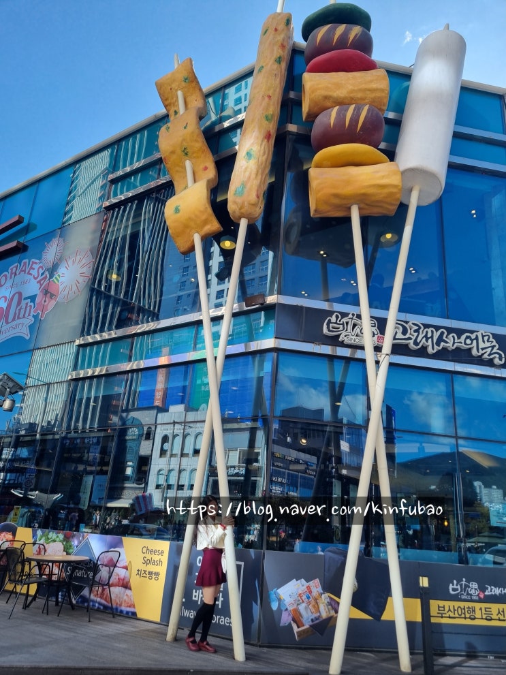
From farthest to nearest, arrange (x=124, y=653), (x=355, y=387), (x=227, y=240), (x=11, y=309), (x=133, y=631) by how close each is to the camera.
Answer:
(x=11, y=309) → (x=227, y=240) → (x=355, y=387) → (x=133, y=631) → (x=124, y=653)

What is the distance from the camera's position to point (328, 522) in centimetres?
775

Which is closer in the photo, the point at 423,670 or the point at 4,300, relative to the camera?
the point at 423,670

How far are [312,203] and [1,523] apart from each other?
9.69 m

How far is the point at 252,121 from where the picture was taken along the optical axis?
8.57 m

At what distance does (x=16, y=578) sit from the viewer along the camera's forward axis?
949 cm

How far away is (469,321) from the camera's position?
9.25 m

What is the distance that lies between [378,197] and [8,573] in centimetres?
958

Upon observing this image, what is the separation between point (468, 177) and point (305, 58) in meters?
4.09

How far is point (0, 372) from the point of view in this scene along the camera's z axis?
1391 centimetres

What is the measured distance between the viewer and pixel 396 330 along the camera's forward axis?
8.88 meters

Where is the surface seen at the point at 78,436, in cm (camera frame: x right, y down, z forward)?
(-376, 215, 1077)

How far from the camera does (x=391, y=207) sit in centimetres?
798

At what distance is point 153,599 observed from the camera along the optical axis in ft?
26.4

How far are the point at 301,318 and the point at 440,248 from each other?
3.35 meters

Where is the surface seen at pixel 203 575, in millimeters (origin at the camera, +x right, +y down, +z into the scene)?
(-620, 3014, 6309)

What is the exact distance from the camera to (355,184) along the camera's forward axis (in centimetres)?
776

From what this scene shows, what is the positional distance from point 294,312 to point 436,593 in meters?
4.82

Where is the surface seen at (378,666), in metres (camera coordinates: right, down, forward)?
(1.58, 4.15, 6.29)

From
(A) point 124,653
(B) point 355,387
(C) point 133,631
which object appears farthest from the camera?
(B) point 355,387

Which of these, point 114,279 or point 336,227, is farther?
point 114,279

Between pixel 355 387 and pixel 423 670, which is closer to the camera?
pixel 423 670

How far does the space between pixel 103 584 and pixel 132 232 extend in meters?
7.57
